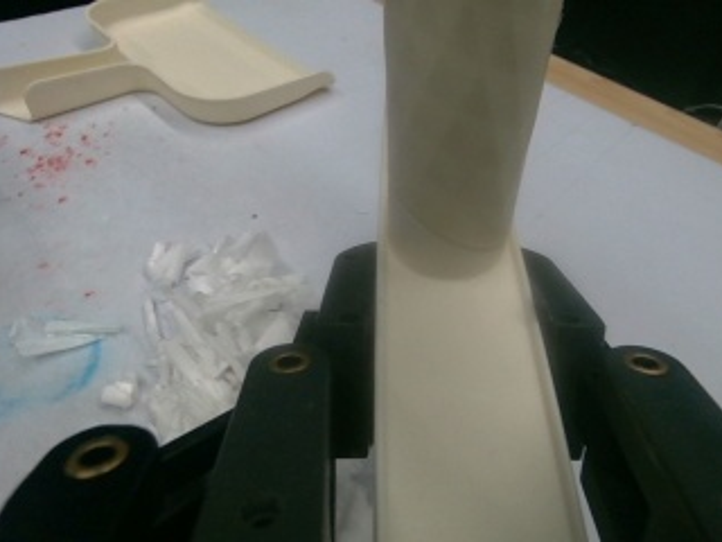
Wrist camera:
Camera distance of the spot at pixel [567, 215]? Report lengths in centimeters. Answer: Its depth is about 28.3 cm.
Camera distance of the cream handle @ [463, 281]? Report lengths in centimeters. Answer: Its depth is about 9.0 cm.
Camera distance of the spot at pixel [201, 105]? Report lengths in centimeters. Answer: Its depth is about 30.5 cm.
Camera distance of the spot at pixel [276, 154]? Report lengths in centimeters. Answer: Its depth is about 30.2 cm.
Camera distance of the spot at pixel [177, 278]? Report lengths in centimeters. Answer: Its depth is about 23.3 cm.
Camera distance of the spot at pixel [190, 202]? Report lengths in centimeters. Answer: Its depth is about 26.8 cm.
